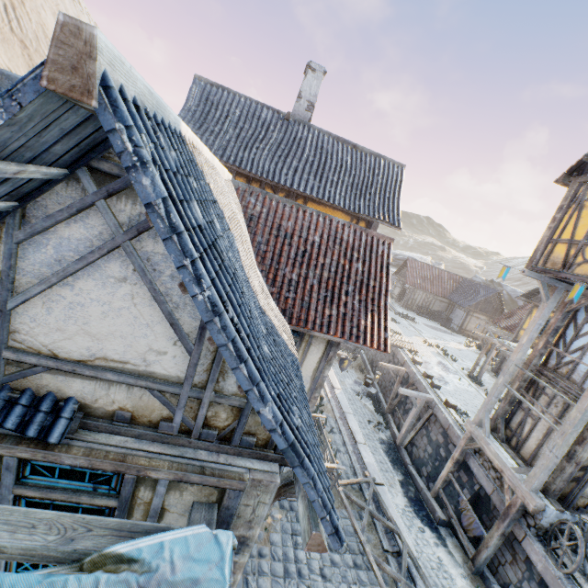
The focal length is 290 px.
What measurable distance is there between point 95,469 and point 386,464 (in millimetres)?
14063

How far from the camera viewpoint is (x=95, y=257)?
2418mm

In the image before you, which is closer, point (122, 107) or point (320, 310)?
point (122, 107)

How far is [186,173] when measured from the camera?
8.07 ft

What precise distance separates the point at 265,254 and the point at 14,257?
20.1 feet

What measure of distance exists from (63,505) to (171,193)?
3.20m

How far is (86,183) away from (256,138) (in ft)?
37.8

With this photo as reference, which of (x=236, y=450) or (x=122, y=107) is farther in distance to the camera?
(x=236, y=450)

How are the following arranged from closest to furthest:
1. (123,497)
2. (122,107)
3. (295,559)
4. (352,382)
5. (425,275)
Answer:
(122,107) → (123,497) → (295,559) → (352,382) → (425,275)

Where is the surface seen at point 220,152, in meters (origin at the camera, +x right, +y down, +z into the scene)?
(-2.82, -5.37, 11.20)

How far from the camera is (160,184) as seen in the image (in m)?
1.64

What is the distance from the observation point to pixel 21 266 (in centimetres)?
241

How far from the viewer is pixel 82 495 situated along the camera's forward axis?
2.78m

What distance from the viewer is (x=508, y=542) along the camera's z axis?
8891 millimetres

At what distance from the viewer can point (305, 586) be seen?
5.27 metres

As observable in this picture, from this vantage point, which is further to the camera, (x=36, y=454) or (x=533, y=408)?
(x=533, y=408)

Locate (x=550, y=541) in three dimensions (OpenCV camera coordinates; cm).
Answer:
(694, 669, 795)

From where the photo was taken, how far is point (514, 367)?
10406 mm

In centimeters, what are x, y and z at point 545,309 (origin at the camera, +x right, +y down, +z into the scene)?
(841, 51, 984)

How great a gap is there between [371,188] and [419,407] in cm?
1072

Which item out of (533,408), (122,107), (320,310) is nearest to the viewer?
(122,107)

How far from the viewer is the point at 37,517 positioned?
7.78ft

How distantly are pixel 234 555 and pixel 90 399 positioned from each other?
2.37 metres
